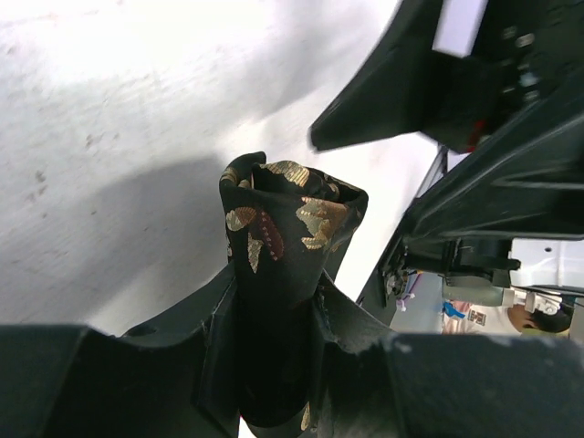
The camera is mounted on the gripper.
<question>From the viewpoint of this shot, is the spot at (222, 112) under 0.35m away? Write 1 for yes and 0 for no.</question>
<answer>1</answer>
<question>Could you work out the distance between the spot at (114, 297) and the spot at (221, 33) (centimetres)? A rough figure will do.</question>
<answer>about 15cm</answer>
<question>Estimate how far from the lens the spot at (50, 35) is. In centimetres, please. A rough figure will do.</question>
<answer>about 13cm</answer>
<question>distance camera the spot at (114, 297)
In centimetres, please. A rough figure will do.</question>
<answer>about 16cm</answer>
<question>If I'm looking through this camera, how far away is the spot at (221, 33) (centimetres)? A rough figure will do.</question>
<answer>about 19cm</answer>
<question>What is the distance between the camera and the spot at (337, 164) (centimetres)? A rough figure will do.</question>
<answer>about 33cm</answer>
